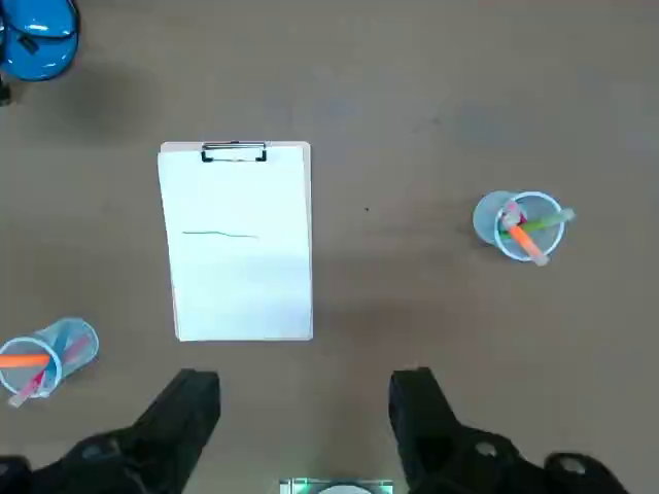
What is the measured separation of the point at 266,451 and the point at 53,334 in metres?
0.39

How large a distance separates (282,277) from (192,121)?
265mm

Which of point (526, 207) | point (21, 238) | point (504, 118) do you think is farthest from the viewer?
point (21, 238)

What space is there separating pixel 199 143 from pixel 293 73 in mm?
171

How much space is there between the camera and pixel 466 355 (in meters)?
0.65

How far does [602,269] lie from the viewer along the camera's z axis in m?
0.61

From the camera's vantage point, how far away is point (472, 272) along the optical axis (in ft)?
2.02

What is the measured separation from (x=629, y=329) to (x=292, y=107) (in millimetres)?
632

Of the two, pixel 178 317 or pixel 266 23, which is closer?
pixel 266 23

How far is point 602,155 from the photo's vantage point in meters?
0.58

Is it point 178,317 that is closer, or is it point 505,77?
point 505,77

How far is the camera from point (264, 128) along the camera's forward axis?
22.77 inches

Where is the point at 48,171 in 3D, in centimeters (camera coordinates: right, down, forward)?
(-42.8, -12.1, 59.6)

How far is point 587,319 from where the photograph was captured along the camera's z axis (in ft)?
2.07

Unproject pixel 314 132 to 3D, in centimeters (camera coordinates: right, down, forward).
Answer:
(-2.6, -17.3, 57.9)

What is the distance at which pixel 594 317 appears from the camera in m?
0.63

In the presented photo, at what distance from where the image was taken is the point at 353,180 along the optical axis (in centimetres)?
59.1

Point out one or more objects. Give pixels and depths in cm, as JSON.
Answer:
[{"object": "metal clip", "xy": [234, 153], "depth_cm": 58.2}]
